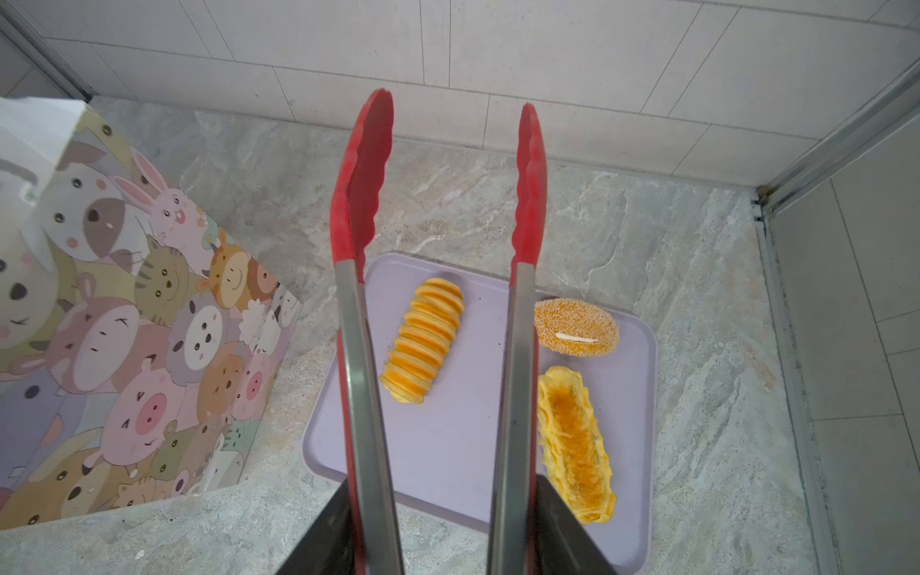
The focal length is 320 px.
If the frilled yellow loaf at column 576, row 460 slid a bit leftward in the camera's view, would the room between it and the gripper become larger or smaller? smaller
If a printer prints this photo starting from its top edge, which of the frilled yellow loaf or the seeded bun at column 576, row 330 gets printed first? the seeded bun
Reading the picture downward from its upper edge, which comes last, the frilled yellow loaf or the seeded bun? the frilled yellow loaf
